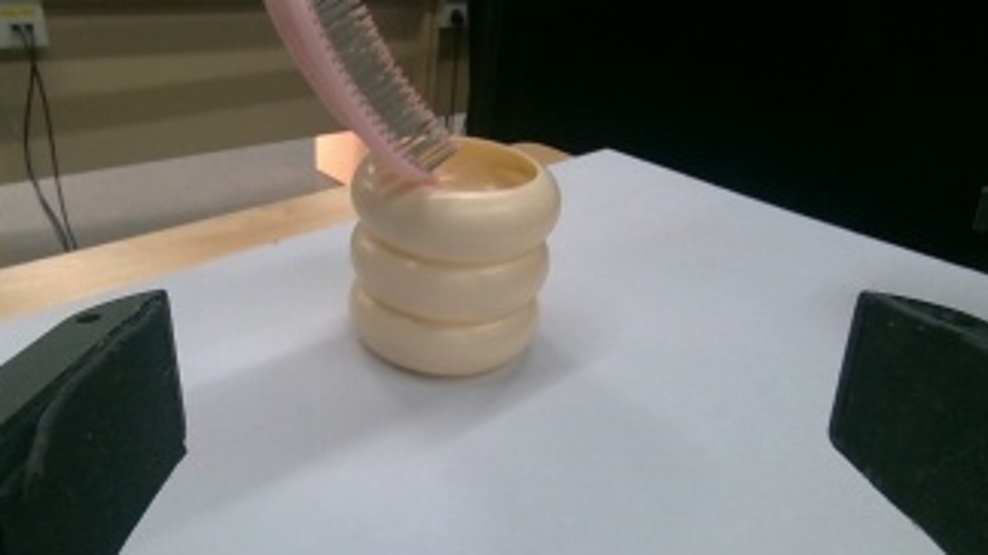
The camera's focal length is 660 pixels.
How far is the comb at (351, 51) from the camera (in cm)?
26.4
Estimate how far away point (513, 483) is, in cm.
28.3
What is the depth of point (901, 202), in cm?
106.2
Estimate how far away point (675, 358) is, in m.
0.372
